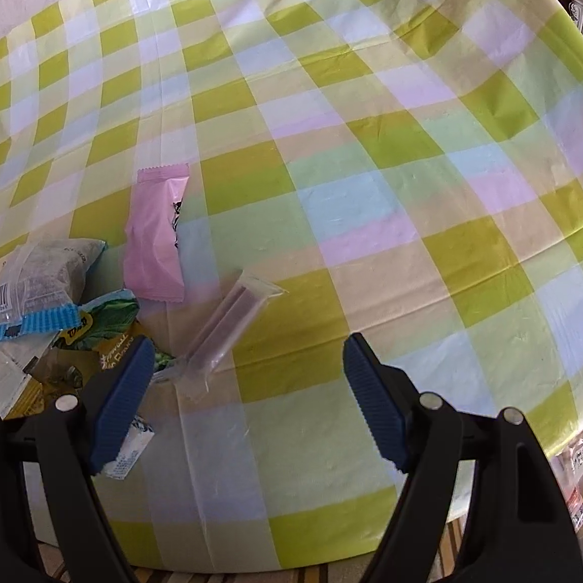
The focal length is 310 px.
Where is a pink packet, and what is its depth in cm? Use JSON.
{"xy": [157, 236], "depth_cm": 16.4}
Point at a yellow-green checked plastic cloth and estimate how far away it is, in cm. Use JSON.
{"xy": [403, 155], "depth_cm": 18.6}
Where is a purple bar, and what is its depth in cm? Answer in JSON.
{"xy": [223, 327], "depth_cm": 14.5}
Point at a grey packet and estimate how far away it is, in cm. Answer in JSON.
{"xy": [43, 281], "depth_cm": 12.7}
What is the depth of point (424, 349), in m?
0.12
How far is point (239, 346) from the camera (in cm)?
14.6
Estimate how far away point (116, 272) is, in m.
0.19
